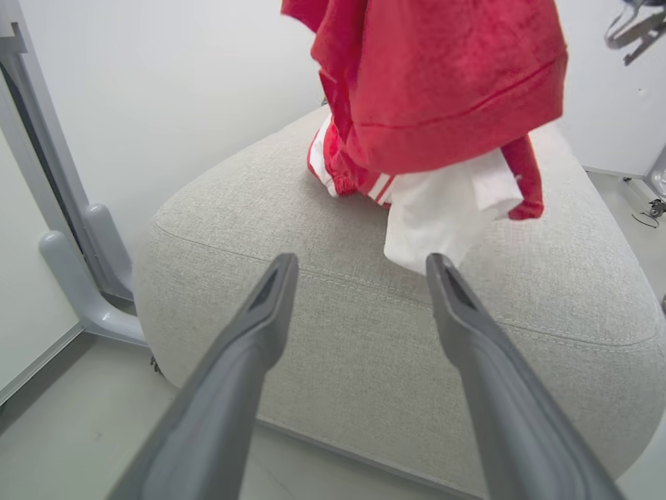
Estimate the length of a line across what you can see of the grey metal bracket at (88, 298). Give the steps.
True size ≈ 19.8 cm
Endpoints: (39, 242), (127, 342)
Size in the image = √((127 − 39)² + (342 − 242)²) = 133 px
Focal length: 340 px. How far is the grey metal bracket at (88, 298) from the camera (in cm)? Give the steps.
Distance = focal length × true size / size in the image = 340 × 19.8 / 133 = 50.6 cm
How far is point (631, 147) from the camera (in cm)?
126.1
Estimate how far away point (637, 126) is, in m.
1.210
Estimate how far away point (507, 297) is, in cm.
27.4
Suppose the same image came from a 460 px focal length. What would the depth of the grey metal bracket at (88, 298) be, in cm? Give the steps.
Distance = focal length × true size / size in the image = 460 × 19.8 / 133 = 68.5 cm
